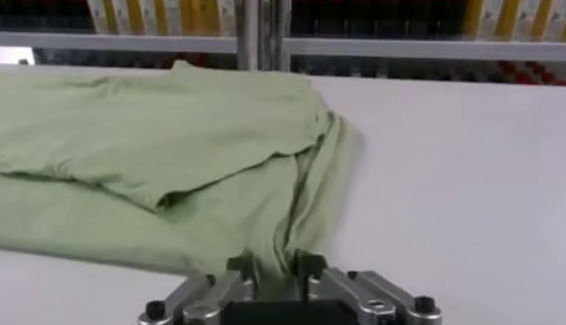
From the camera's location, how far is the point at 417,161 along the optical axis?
0.358m

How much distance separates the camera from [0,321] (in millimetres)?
212

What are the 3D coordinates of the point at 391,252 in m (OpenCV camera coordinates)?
(0.068, 0.057, 0.259)

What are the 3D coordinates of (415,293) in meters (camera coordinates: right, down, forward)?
(0.074, 0.073, 0.230)

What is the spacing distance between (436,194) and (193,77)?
0.346 meters

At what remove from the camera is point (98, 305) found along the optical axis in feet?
0.734

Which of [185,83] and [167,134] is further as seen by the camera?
[185,83]

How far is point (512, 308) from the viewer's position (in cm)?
22.1

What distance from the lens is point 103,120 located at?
42.3 centimetres

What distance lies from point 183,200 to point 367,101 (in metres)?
0.263

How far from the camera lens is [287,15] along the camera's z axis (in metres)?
1.042

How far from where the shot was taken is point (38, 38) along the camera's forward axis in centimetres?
114.7

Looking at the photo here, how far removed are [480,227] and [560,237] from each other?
4.9cm

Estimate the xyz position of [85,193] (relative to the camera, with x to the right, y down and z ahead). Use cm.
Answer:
(-15.4, 2.4, 31.2)

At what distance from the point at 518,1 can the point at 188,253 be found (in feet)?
3.240

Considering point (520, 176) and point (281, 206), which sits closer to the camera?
point (281, 206)

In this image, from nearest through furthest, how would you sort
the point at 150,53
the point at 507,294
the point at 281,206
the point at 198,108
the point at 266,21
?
the point at 507,294 < the point at 281,206 < the point at 198,108 < the point at 266,21 < the point at 150,53

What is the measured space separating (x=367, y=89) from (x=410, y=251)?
28.8 cm

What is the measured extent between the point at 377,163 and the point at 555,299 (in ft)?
0.537

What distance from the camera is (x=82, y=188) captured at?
317mm

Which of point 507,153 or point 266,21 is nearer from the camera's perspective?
point 507,153

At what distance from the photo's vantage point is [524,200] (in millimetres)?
309

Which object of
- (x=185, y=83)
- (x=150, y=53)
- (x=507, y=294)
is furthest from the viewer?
(x=150, y=53)
